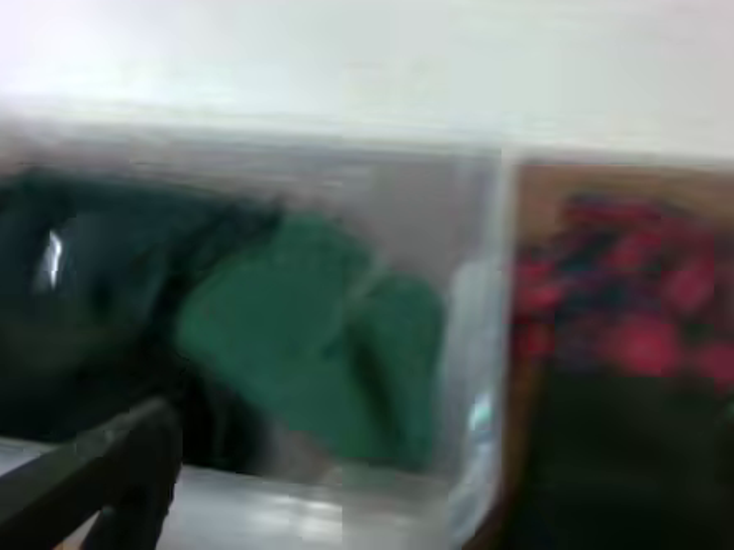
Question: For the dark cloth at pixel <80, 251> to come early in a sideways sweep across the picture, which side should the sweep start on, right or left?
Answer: left

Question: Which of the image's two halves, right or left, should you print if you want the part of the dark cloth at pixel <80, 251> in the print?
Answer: left

